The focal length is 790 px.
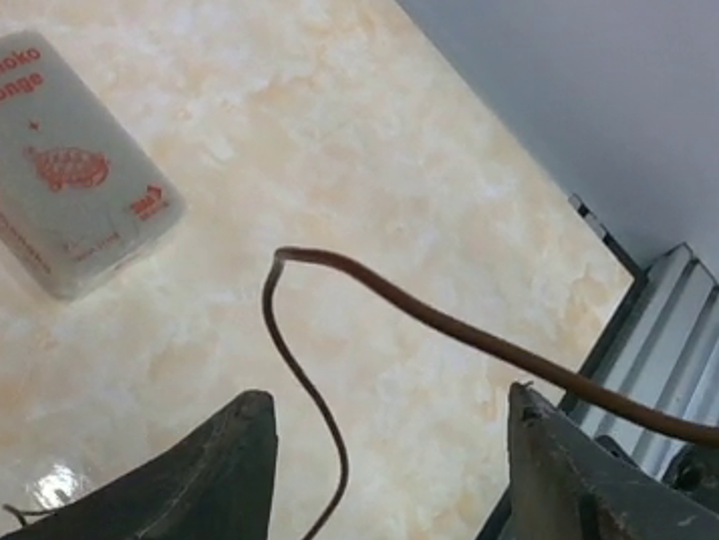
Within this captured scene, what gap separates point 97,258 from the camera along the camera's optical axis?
1.094 feet

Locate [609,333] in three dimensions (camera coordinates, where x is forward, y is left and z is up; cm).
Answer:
(54.1, -17.4, -4.4)

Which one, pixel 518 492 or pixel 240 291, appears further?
pixel 240 291

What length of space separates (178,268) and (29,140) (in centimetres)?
8.8

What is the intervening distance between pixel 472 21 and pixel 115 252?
379 mm

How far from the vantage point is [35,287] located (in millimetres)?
344

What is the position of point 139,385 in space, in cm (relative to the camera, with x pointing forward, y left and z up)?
(34.9, 9.7, -5.2)

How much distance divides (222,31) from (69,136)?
14.6cm

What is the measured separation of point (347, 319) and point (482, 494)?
12.0 centimetres

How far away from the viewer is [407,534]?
38.6cm

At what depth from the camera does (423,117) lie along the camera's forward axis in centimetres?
52.6

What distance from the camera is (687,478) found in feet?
1.080

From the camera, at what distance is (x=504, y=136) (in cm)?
56.3

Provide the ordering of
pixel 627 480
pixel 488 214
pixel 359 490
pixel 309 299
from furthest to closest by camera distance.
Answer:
pixel 488 214 > pixel 309 299 > pixel 359 490 > pixel 627 480

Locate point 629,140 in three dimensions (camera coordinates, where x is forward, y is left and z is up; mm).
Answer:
(594, -205, 98)

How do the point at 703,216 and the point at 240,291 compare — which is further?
the point at 703,216

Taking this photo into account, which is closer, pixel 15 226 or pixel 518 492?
pixel 518 492

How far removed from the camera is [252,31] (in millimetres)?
477

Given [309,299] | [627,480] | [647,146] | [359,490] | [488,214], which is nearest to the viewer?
[627,480]

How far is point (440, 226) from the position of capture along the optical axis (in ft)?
1.610

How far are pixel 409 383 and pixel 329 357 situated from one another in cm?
5.0

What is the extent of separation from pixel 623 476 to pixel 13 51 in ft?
1.124

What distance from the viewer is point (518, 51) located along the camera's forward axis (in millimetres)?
605
